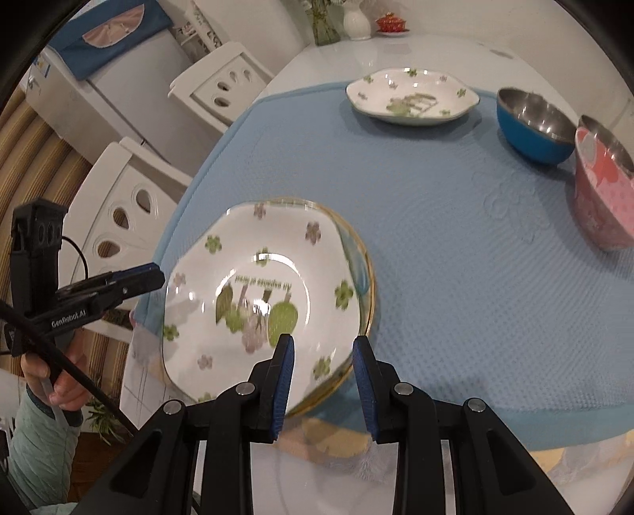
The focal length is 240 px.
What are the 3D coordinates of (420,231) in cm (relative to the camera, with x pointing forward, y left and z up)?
(18.8, -8.4, 4.1)

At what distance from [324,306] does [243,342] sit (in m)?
0.078

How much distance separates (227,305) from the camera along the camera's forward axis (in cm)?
21.3

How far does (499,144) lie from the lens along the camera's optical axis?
0.638ft

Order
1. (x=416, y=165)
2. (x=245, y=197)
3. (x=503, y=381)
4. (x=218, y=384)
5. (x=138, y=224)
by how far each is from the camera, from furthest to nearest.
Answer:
1. (x=138, y=224)
2. (x=245, y=197)
3. (x=416, y=165)
4. (x=218, y=384)
5. (x=503, y=381)

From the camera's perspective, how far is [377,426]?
6.4 cm

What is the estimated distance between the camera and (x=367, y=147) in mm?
243

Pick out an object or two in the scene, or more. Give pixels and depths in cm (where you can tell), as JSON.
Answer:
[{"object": "blue bowl", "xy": [534, 126]}, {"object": "gold-rimmed plate", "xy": [366, 277]}, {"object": "blue mat", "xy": [436, 258], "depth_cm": 17.6}, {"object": "pink bowl", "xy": [606, 190]}, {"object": "white flowered plate", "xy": [285, 246], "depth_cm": 20.5}]

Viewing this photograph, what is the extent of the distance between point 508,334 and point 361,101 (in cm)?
32.7

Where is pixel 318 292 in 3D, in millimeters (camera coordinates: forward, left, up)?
(184, 0, -9)

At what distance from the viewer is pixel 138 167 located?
0.343 meters

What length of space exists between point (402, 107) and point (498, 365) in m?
0.322

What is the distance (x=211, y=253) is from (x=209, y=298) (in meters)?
0.044

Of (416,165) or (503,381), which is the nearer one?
(503,381)

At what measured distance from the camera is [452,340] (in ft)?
0.493

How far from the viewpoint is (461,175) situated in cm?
19.6

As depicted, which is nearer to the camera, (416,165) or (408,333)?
(408,333)

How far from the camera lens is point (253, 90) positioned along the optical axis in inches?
20.15
